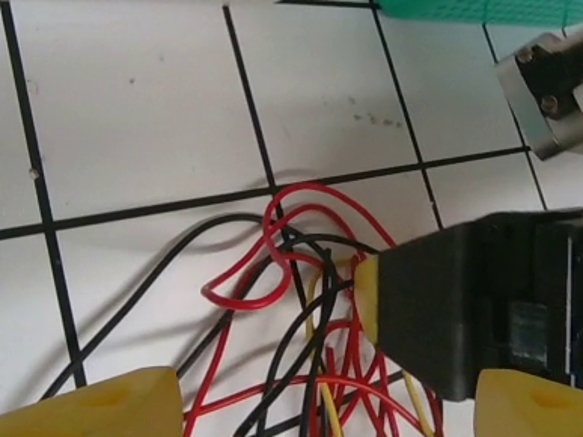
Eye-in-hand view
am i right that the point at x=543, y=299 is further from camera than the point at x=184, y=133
no

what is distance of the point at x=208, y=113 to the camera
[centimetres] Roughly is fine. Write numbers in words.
twenty-seven centimetres

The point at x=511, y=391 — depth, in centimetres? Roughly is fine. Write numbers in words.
eight centimetres

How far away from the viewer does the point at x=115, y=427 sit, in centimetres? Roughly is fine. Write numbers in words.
seven centimetres

